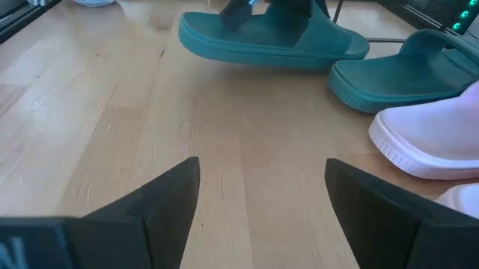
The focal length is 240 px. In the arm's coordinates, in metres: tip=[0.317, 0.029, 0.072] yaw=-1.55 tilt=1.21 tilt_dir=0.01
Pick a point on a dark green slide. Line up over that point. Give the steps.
Dark green slide: at (273, 39)
Going straight down, the gripper lands at: (249, 255)
Offset right in the image ≈ 0.030 m
Offset up in the image ≈ 0.225 m
Image right, in the arm's axes = (cos(yaw), sin(yaw)) = (cos(-1.55), sin(-1.55)) = (0.021, -1.000)
Image up, in the arm's axes = (-sin(yaw), cos(yaw)) = (1.000, 0.021)
Move = offset right · image right + offset up · image up = 0.030 · (0.021, -1.000) + 0.225 · (1.000, 0.021) = (0.226, -0.025) m
Target = tip + move = (0.317, 0.029) + (0.226, -0.025) = (0.543, 0.004) m
Length of the move = √(0.226² + (-0.025)²) = 0.227 m
Lined up before moving (within 0.02 m)? 0.227 ≥ 0.02, so no
